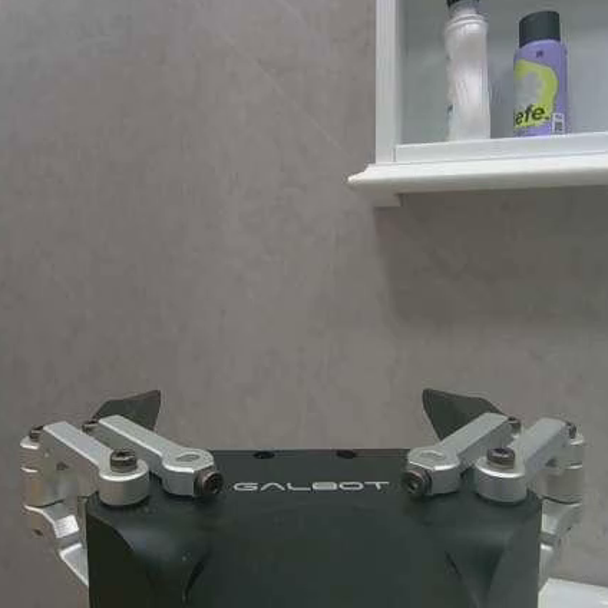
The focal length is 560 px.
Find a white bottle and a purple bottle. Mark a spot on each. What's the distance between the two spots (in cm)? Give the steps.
White bottle: at (465, 68), depth ≈ 50.8 cm
Purple bottle: at (539, 73), depth ≈ 49.2 cm
Offset in the image plane ≈ 6.1 cm
Depth offset = 50.8 − 49.2 = 1.6 cm
Distance = √(offset in the image plane² + depth offset²) = √(6.1² + 1.6²) = 6.3 cm
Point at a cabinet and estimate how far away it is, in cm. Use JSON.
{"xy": [519, 172], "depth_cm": 45.2}
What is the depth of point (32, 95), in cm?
76.5
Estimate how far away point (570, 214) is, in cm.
53.9
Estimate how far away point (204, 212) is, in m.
0.675
